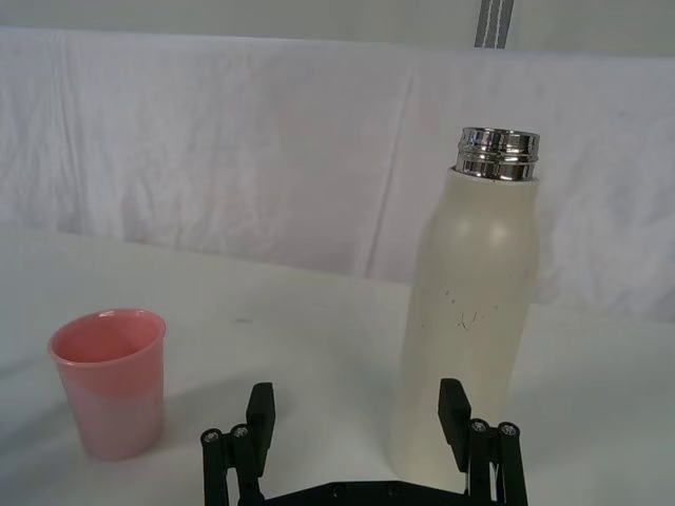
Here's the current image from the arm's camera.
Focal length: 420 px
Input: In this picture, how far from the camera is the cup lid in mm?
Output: About 247 millimeters.
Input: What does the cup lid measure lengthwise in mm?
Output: About 99 millimeters.
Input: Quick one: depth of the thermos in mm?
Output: About 218 millimeters.
